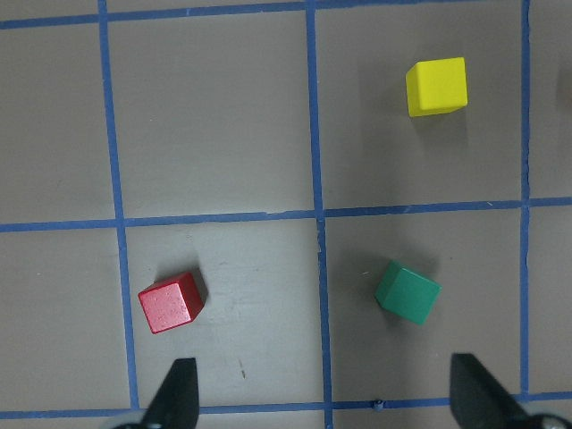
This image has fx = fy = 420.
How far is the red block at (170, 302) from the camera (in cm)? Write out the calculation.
Real size ≈ 6.4 cm
Edges: (145, 313), (198, 292)
Size in the image = √((198 − 145)² + (313 − 292)²) = 57 px
Distance = focal length × real size ÷ size in the image = 420 × 6.4 ÷ 57 = 47.2 cm
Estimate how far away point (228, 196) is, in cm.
48.2
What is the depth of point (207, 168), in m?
0.478
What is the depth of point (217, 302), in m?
0.500
